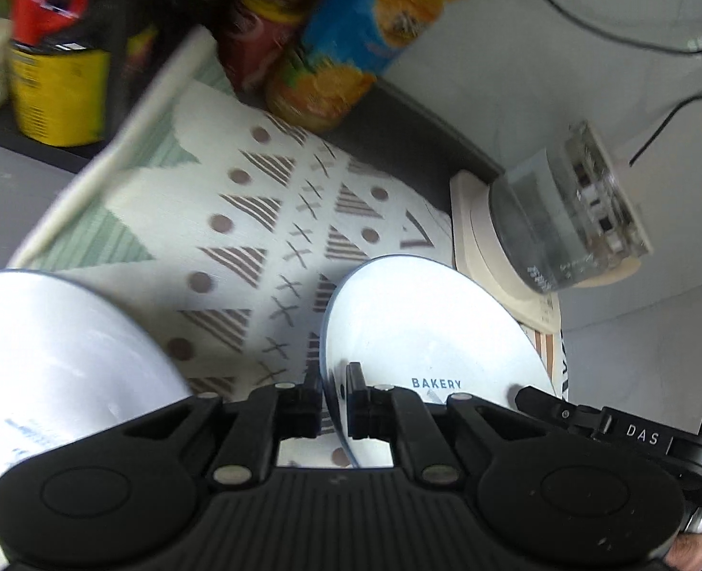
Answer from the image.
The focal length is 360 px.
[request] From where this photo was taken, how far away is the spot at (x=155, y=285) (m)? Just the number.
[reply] 0.194
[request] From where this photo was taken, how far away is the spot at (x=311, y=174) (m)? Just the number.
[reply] 0.290
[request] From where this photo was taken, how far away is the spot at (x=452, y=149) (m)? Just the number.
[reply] 0.386
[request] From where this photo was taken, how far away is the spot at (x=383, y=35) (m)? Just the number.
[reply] 0.205
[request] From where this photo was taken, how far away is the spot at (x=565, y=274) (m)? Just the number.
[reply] 0.309
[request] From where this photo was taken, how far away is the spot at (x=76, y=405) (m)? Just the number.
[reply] 0.140
